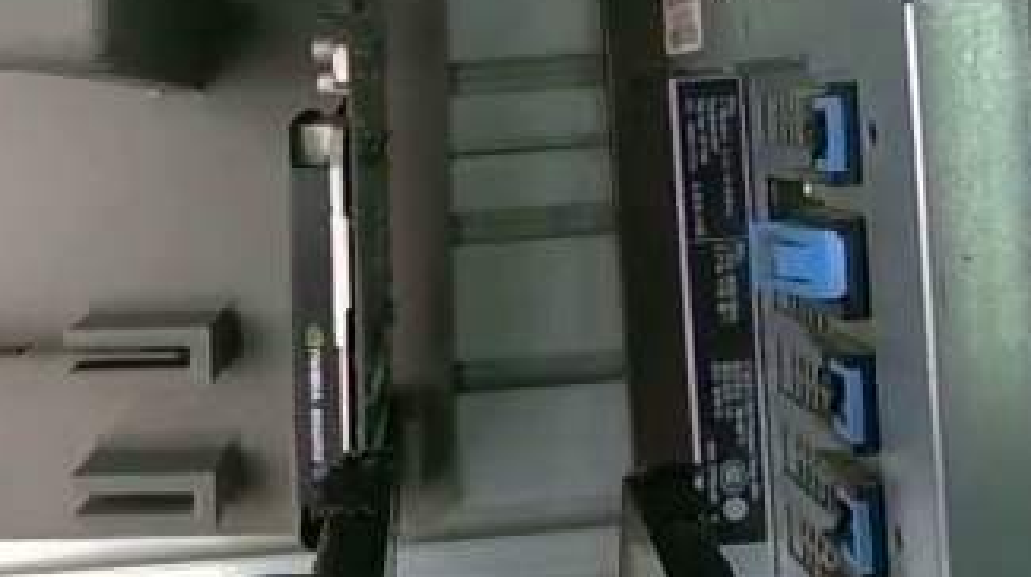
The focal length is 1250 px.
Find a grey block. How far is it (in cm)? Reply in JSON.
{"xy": [137, 486], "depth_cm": 30.3}
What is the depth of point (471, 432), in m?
0.334
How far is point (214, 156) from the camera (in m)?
0.325
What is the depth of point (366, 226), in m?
0.261
